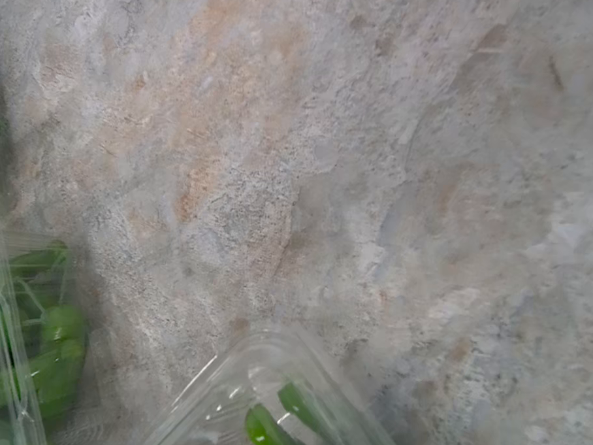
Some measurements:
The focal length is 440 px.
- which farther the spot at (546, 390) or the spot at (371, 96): The spot at (371, 96).
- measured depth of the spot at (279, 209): 18 cm.
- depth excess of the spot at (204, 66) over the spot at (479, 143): 6 cm.
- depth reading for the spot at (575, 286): 13 cm.
